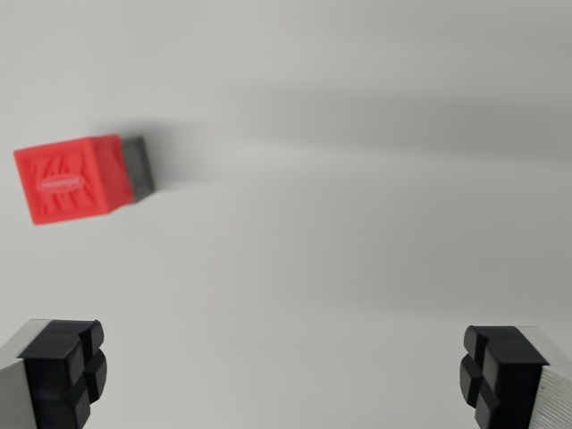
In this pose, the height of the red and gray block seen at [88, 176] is 0.106 m.
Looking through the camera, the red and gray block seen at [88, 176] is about 0.311 m away.
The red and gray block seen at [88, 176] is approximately 0.053 m in width.
